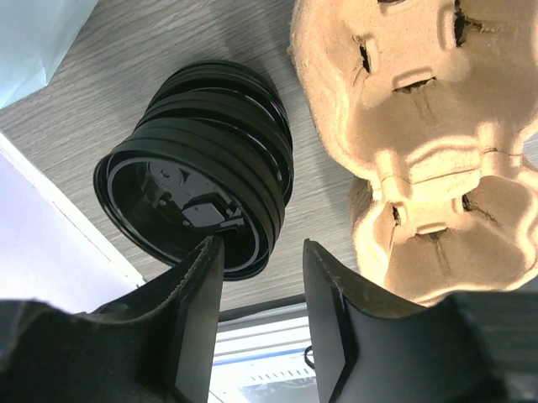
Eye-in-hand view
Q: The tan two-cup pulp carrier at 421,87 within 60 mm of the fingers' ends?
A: no
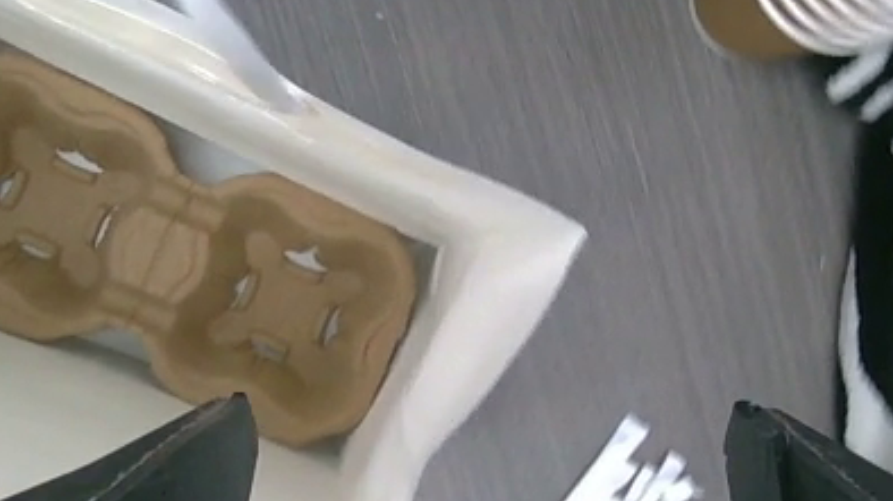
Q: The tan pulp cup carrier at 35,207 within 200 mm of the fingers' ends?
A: no
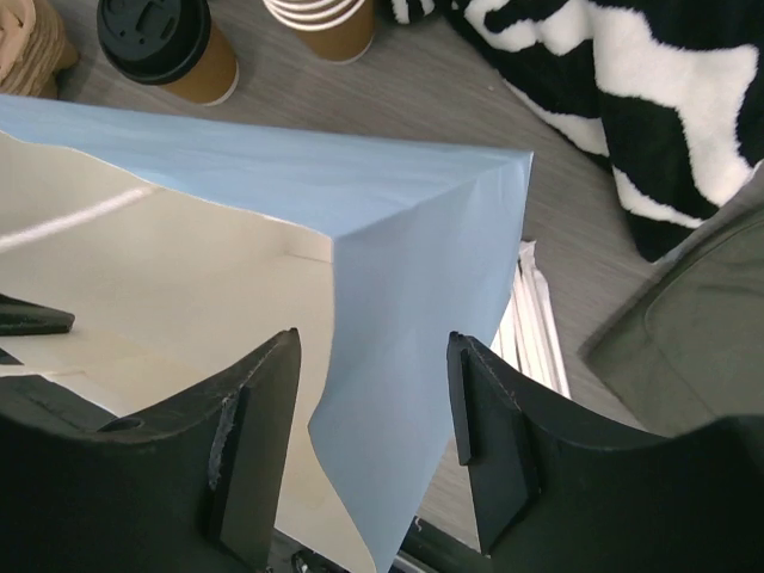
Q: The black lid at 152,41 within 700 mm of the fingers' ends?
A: yes
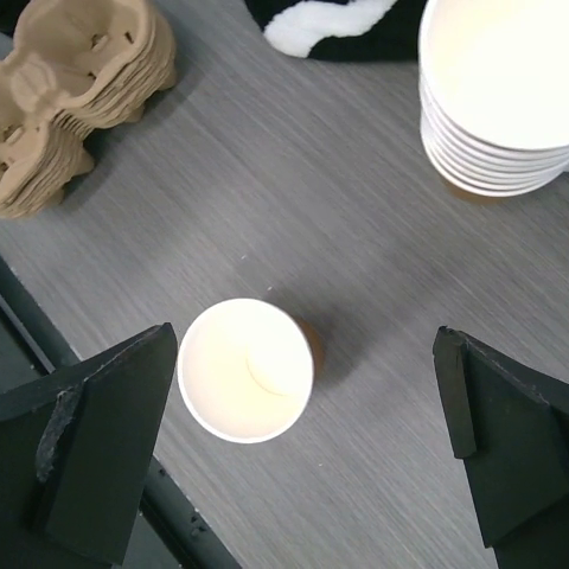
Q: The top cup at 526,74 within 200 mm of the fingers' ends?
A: yes
